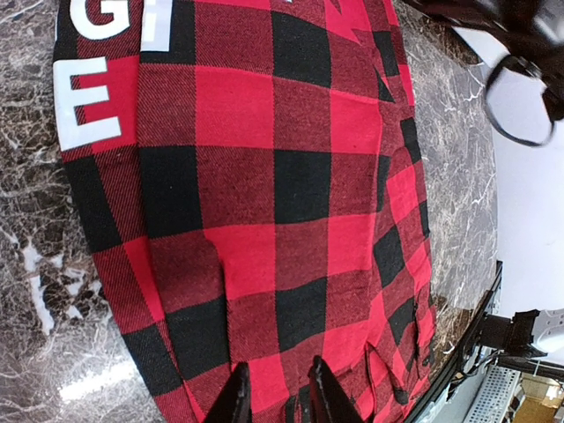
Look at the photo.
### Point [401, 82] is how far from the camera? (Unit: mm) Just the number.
228

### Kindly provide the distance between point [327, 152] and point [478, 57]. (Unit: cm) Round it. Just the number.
53

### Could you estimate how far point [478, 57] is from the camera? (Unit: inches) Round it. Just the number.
17

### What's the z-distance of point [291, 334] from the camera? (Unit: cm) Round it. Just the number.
16

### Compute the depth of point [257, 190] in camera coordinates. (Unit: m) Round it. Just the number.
0.14

